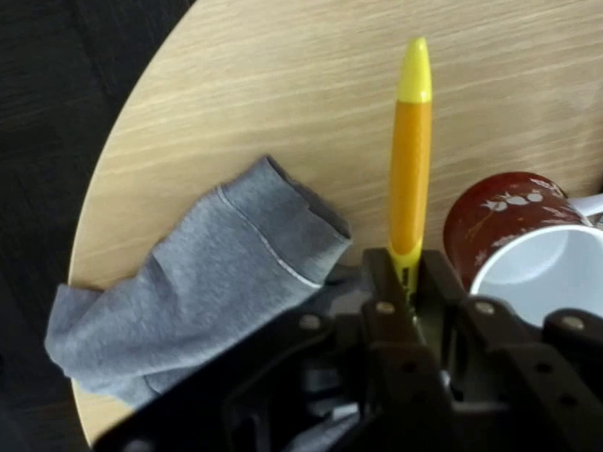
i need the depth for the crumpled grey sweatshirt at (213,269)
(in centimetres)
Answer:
38 cm or so.
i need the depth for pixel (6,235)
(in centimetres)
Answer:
118 cm or so.
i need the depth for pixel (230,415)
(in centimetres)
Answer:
9 cm or so.
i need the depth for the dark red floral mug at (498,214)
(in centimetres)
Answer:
32 cm or so.
